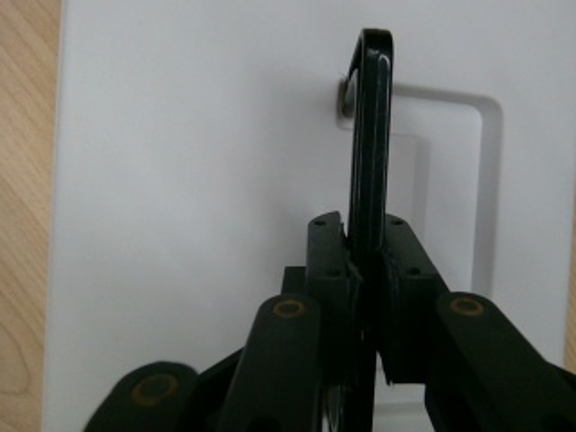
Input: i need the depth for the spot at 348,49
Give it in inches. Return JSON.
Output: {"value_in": 6.0}
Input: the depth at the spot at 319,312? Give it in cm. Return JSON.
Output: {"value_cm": 6.9}
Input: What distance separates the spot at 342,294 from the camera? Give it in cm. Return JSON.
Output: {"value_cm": 7.5}
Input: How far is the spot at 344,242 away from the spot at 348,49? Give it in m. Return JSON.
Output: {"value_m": 0.092}
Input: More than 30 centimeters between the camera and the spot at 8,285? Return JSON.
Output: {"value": false}
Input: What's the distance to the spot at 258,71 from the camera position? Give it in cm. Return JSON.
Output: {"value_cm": 14.9}
